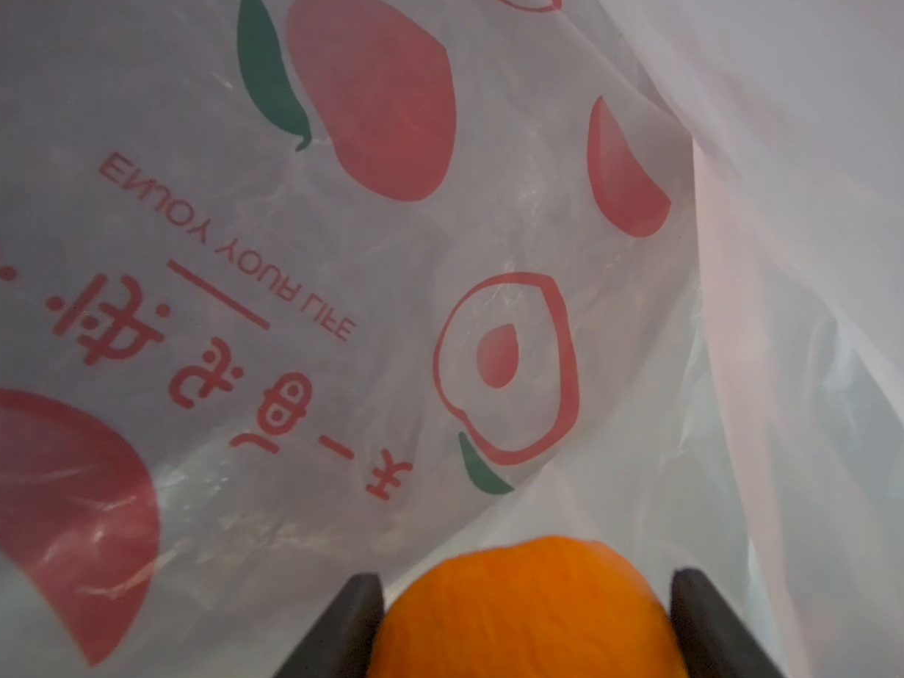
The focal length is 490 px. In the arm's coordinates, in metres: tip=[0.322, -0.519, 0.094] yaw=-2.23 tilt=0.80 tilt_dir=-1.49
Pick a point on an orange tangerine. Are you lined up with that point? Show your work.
Orange tangerine: at (526, 649)
Spot straight below the gripper: (511, 602)
Error right in the picture ≈ -0.013 m, after correcting for the viewing angle (in raw pixels, the point is right of the landing spot)
Error up in the picture ≈ 0.006 m, after correcting for the viewing angle (in raw pixels, the point is below the landing spot)
Picture right, in the arm's axes = (cos(yaw), sin(yaw)) = (cos(-2.23), sin(-2.23)) = (-0.612, -0.790)
Picture up, in the arm's axes = (-sin(yaw), cos(yaw)) = (0.790, -0.612)
Move = error right × picture right + error up × picture up = -0.013 × (-0.612, -0.790) + 0.006 × (0.790, -0.612) = (0.013, 0.007) m
Goal = tip + move = (0.322, -0.519) + (0.013, 0.007) = (0.335, -0.512) m
Length of the move = √(0.013² + 0.007²) = 0.015 m
Lined up (within 0.02 m)? 0.015 < 0.02, so yes
